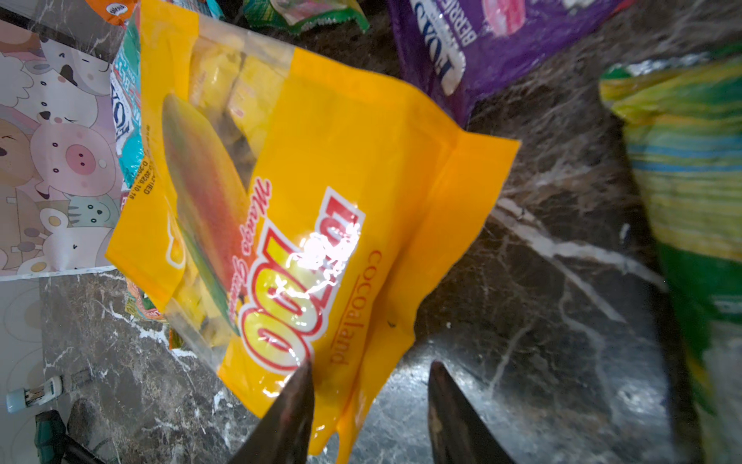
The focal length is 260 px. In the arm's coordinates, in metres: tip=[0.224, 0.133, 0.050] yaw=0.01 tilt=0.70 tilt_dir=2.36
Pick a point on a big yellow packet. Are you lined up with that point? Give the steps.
Big yellow packet: at (321, 181)
Where the gripper would land if lowered vertically: (367, 377)
Error right in the image ~ -0.001 m
Error up in the image ~ 0.063 m
Image right, in the arm's axes = (cos(yaw), sin(yaw)) = (cos(0.01), sin(0.01)) = (1.000, 0.010)
Image up, in the arm's axes = (-sin(yaw), cos(yaw)) = (-0.010, 1.000)
Move = error right * image right + error up * image up = -0.001 * (1.000, 0.010) + 0.063 * (-0.010, 1.000) = (-0.002, 0.063) m
Goal = tip + move = (0.224, 0.133) + (-0.002, 0.063) = (0.222, 0.196) m
Length of the move = sqrt((-0.002)**2 + 0.063**2) = 0.063 m
Lined up (within 0.02 m)? 0.063 >= 0.02, so no
